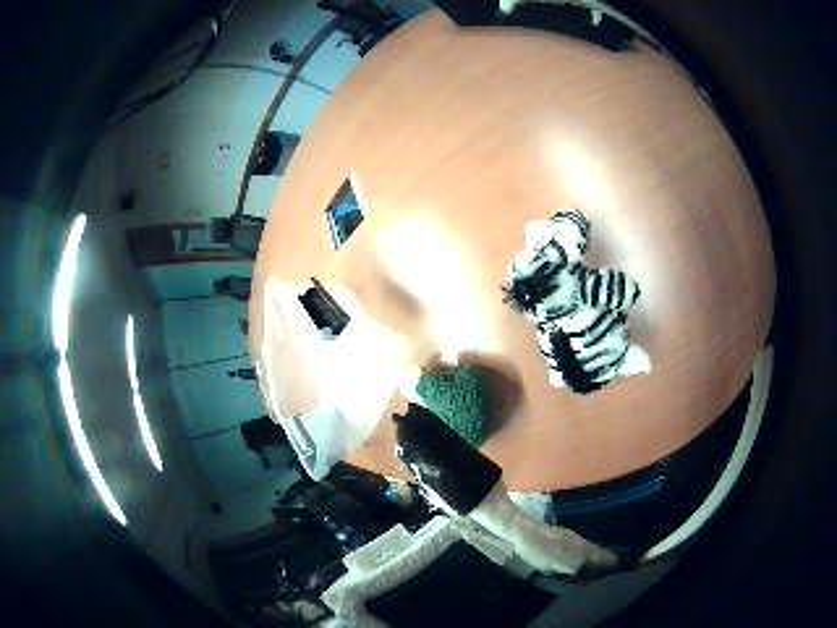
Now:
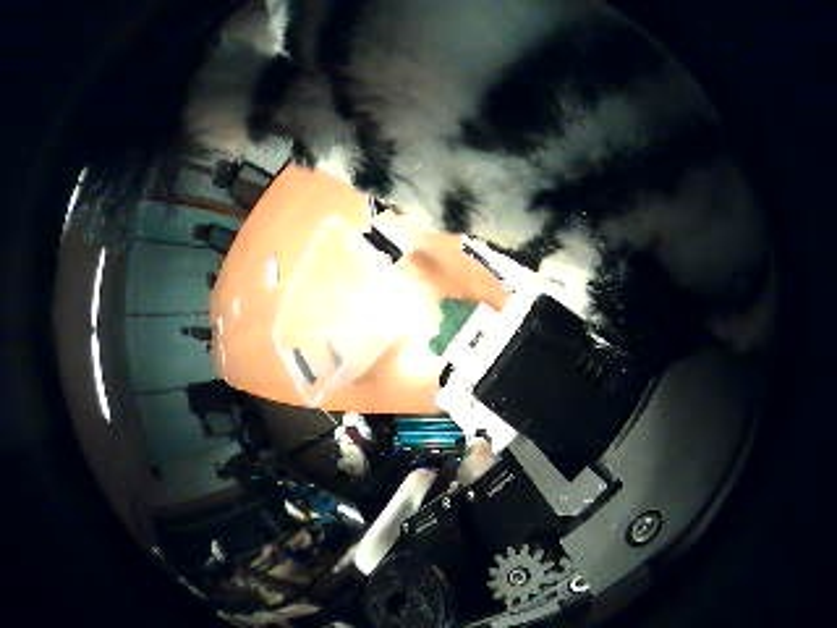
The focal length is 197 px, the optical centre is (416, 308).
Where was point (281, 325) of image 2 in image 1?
[274, 395]
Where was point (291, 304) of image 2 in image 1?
[276, 375]
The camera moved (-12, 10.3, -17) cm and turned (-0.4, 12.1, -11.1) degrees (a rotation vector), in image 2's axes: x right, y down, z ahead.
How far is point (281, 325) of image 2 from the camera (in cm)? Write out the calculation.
In image 1: (274, 395)
Lens distortion: too large to triangulate
Estimated depth ≈ 53.2 cm
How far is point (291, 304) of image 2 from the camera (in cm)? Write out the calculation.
In image 1: (276, 375)
Lens distortion: too large to triangulate
Estimated depth ≈ 52.5 cm
